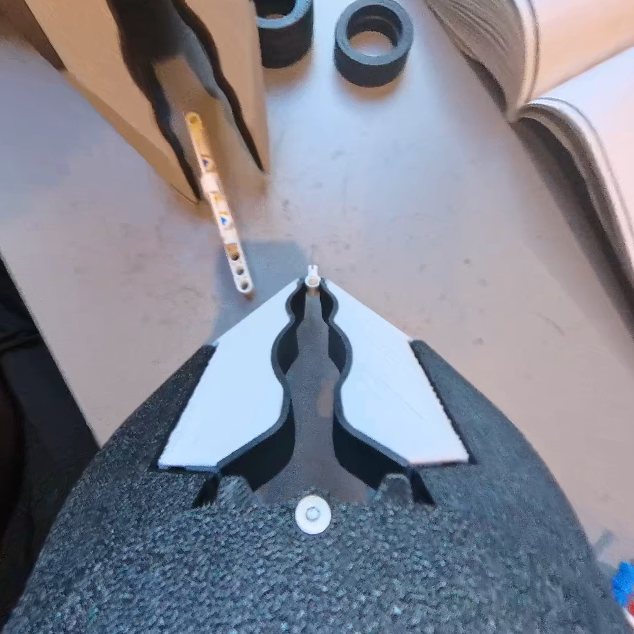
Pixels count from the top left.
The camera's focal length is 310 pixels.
**Question:** How far from the long white strip located at (222, 202) is the grey table located at (406, 205)?
(A) 9.8 centimetres
(B) 6.7 centimetres
**Answer:** A

**Question:** depth of the point at (614, 414)
(A) 15.8 centimetres
(B) 3.2 centimetres
(C) 5.5 centimetres
(D) 9.3 centimetres
**Answer:** A

**Question:** What is the distance between the camera and the small white peg located at (312, 274)?
(A) 29.0 centimetres
(B) 56.7 centimetres
(C) 14.8 centimetres
**Answer:** C

**Question:** Depth estimate for the open booklet located at (546, 65), please.
(A) 15.4 centimetres
(B) 10.5 centimetres
**Answer:** A

**Question:** Let me check the distance from the small white peg located at (312, 274) to the open booklet located at (546, 65).
(A) 15.6 centimetres
(B) 70.7 centimetres
(C) 42.7 centimetres
(D) 25.8 centimetres
**Answer:** A

